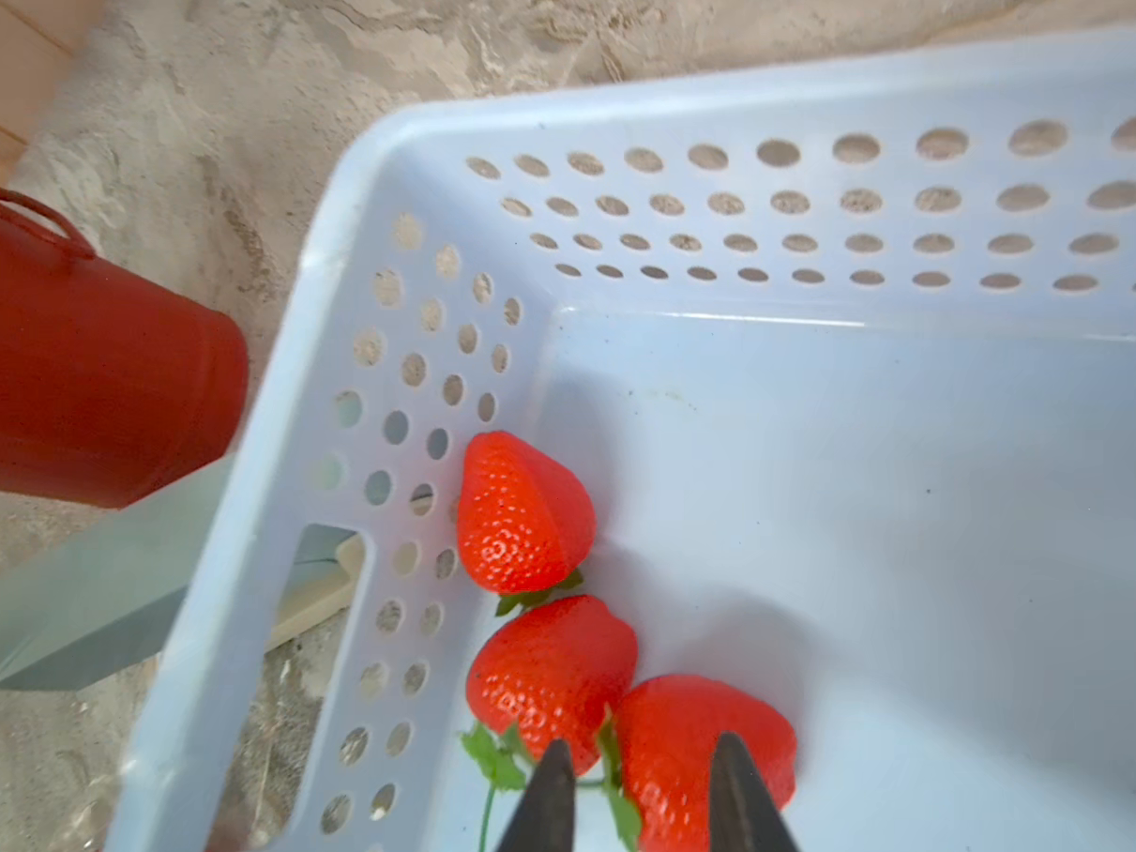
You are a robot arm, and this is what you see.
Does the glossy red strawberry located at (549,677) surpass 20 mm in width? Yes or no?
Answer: Yes.
